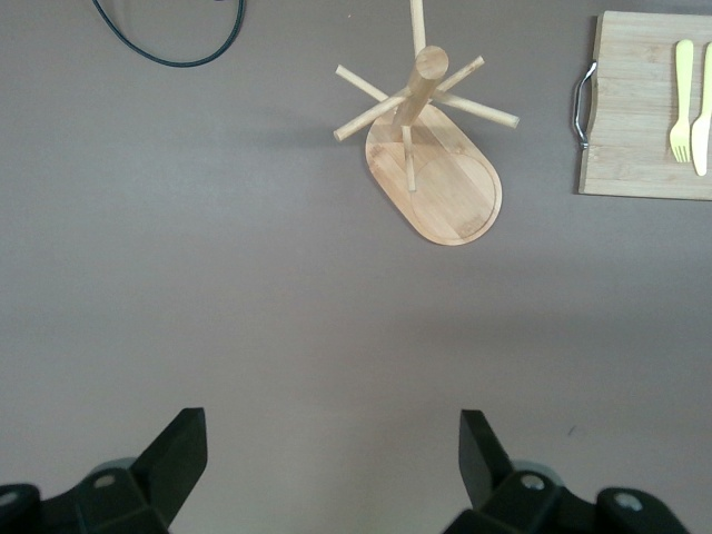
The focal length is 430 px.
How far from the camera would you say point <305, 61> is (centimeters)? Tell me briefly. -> Point <305, 61> appears at a camera distance of 59.0 centimeters.
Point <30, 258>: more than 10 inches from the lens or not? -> yes
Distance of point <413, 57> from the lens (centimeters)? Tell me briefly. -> Point <413, 57> has a depth from the camera of 59.0 centimeters.
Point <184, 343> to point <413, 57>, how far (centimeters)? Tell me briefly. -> The estimated distance from point <413, 57> to point <184, 343> is 52.3 centimeters.
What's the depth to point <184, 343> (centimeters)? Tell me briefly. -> The distance between the lens and point <184, 343> is 63.6 centimeters.
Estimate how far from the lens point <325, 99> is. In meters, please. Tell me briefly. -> The depth of point <325, 99> is 0.596 meters.
